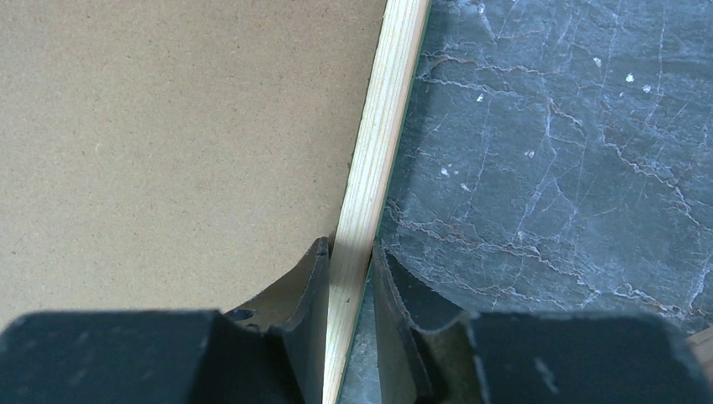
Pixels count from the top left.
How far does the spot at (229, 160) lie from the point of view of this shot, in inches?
The camera is 6.3in from the spot at (229, 160).
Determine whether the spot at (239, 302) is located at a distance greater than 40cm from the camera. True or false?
false
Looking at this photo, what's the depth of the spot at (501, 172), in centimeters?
About 15.0cm from the camera.
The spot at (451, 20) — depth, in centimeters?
About 14.8cm from the camera.
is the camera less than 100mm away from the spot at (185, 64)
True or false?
false
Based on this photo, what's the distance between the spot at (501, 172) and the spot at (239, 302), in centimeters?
I'd say 12.8cm.
